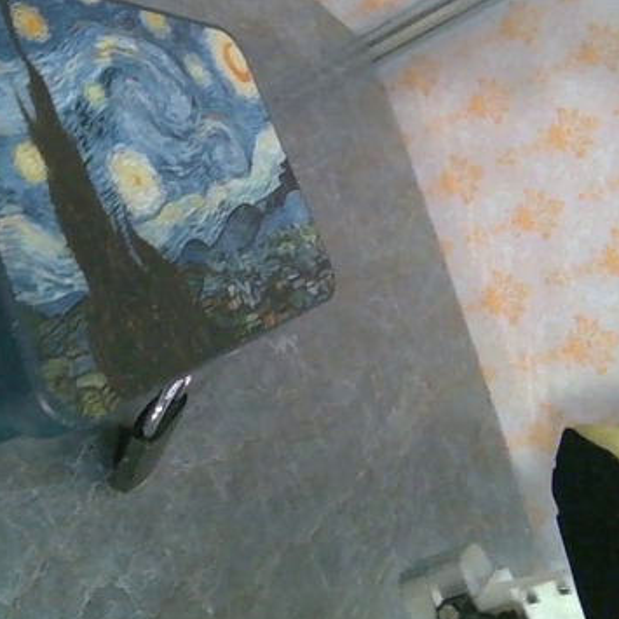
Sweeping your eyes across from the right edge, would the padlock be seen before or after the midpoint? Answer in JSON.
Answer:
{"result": "after"}
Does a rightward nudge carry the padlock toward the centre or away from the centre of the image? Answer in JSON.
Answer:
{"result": "toward the centre"}
